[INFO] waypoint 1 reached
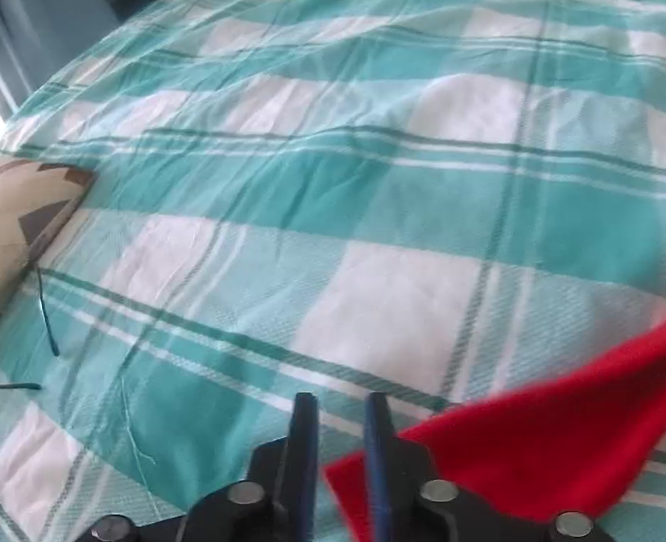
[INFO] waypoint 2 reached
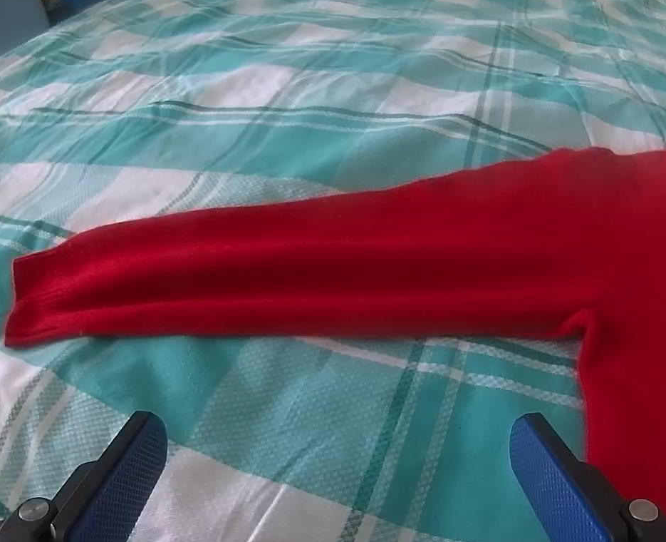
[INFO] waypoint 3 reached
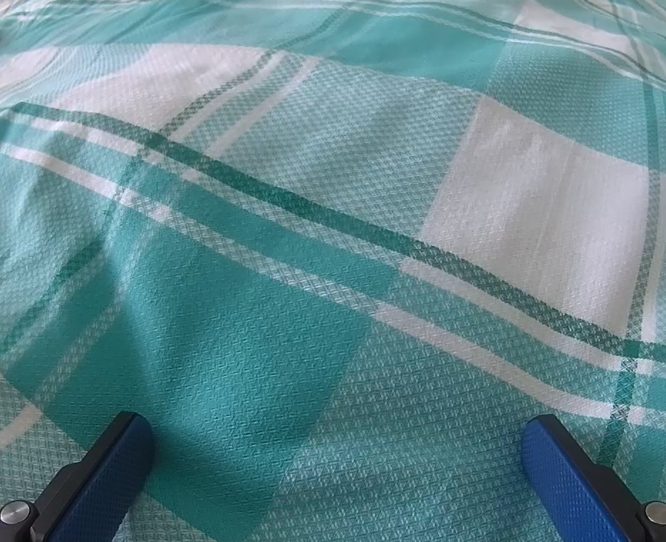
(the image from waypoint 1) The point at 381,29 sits 0.404 m from the camera.
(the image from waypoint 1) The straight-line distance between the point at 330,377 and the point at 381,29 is 0.365 m.
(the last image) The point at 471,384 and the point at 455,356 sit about 0.008 m from each other.
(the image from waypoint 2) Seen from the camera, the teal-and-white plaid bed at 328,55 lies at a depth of 0.423 m.
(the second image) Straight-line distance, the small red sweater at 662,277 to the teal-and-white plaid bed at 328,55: 0.372 m.
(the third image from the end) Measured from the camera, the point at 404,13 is 0.434 m away.
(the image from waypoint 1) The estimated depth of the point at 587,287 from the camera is 0.191 m.
